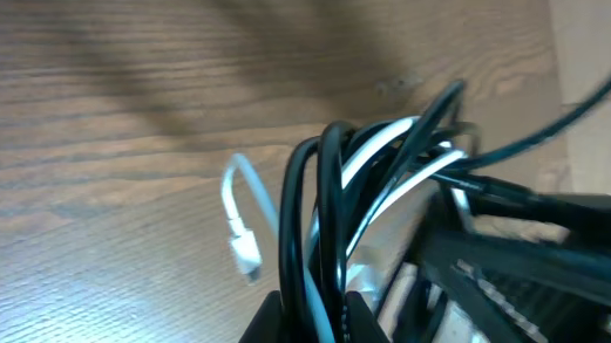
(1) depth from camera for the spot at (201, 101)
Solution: 28.9 centimeters
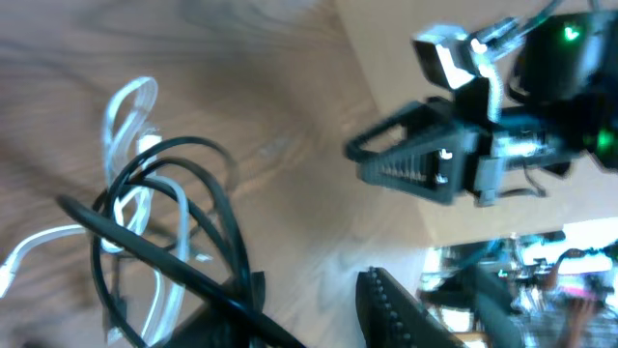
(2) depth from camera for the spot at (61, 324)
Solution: 24.3 centimeters
